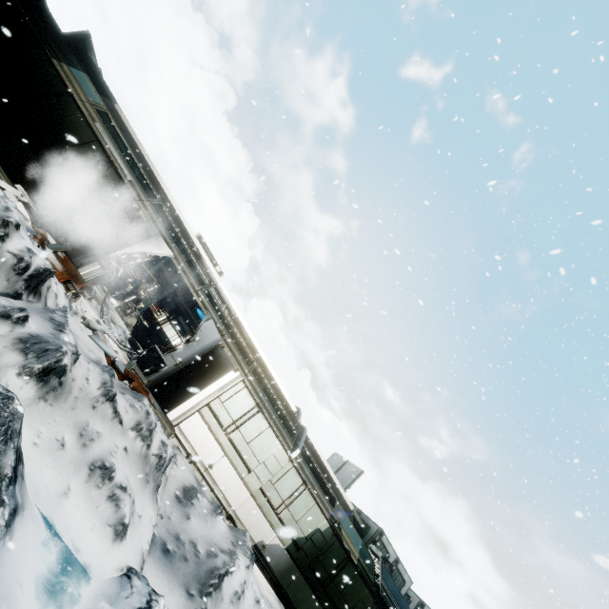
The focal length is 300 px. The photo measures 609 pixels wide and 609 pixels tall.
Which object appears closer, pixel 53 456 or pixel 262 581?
pixel 53 456

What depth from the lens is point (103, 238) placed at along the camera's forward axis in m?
9.45

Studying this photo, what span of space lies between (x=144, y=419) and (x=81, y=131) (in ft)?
30.0

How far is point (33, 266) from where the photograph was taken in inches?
230

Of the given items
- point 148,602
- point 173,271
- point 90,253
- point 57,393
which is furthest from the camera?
point 173,271

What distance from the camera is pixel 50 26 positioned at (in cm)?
1027

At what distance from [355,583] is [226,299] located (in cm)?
1277

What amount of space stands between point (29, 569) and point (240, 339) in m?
9.41

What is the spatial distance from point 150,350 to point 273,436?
9951 millimetres

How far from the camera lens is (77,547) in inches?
167

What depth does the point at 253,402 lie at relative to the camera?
11.1 meters

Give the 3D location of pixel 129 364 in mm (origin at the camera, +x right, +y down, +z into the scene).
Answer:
(-5049, 1747, 8805)

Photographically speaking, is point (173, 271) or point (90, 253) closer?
point (90, 253)

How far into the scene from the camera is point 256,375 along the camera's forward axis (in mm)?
16484

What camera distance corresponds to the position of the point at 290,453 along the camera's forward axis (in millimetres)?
11859

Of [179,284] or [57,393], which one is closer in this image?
[57,393]

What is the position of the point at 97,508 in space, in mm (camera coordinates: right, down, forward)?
(-3282, 3236, 4828)

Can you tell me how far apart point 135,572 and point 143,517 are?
111 centimetres

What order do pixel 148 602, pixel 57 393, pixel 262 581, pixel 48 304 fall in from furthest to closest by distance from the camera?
1. pixel 262 581
2. pixel 48 304
3. pixel 57 393
4. pixel 148 602

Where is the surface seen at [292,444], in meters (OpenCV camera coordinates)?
(-0.48, 5.63, 12.21)

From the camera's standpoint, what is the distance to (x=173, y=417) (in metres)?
10.1

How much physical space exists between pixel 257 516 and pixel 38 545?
8535 mm

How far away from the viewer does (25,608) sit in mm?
3141
